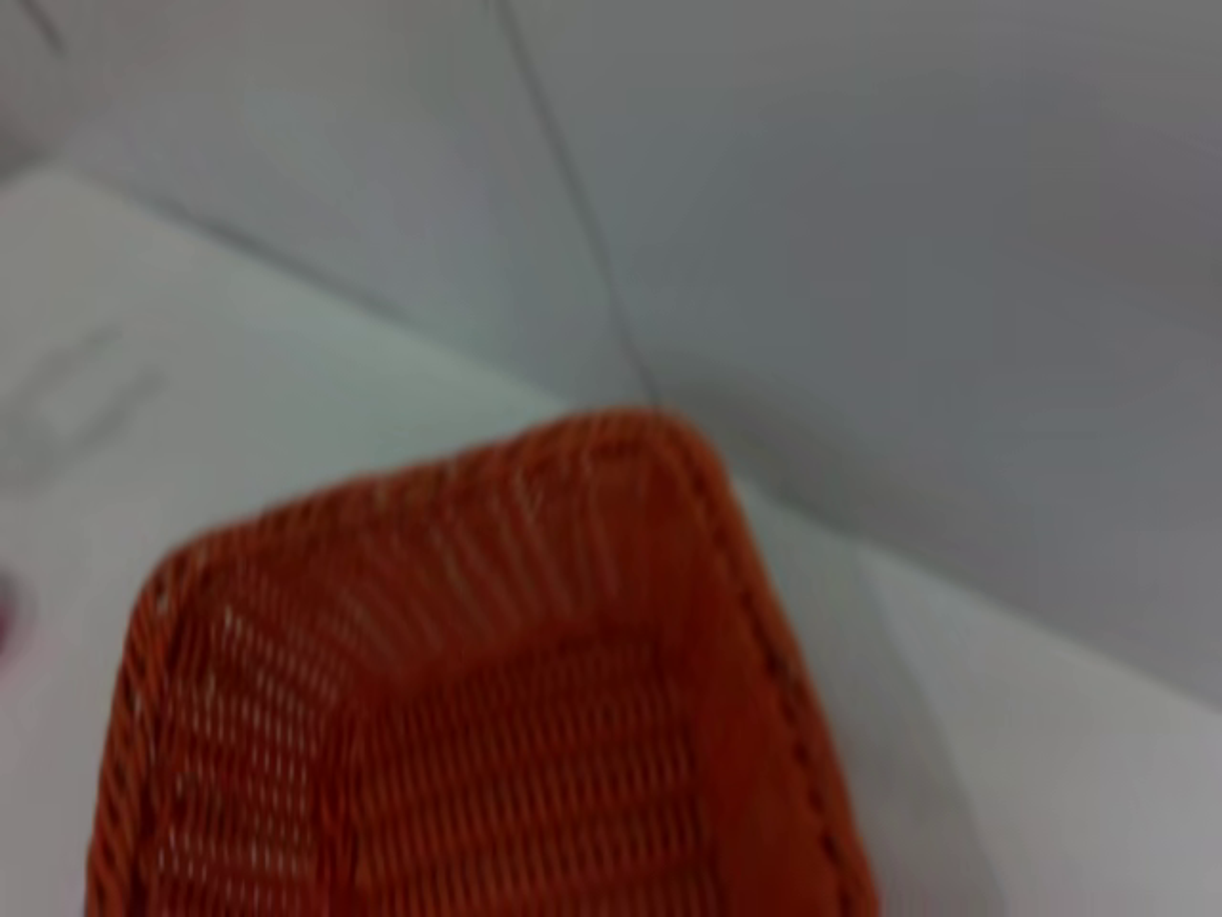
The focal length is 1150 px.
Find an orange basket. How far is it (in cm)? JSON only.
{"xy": [493, 679], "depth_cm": 44.7}
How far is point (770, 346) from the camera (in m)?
0.39
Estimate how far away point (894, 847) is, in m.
0.37
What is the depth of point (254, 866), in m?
0.39
